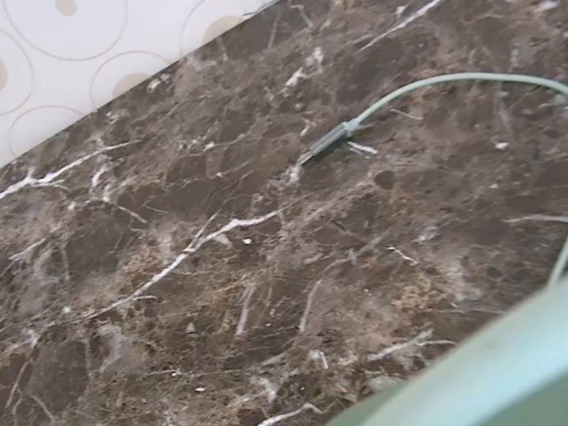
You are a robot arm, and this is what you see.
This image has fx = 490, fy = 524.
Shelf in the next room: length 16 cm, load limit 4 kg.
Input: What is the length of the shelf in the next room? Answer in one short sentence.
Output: The shelf in the next room is 16 cm long.
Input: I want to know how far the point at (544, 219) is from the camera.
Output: 34.2 cm
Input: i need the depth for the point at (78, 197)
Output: 50.8 cm
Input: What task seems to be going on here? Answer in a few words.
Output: Handling a thin cable
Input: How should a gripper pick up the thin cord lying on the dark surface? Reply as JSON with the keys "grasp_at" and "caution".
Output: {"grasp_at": "the stiff part near the tip", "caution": "grip gently and avoid bending the cord sharply"}
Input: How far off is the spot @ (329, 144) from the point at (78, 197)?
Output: 26.5 cm
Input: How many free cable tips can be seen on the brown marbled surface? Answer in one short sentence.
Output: One free cable tip can be seen.
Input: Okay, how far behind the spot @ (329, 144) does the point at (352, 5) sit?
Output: 6.4 cm
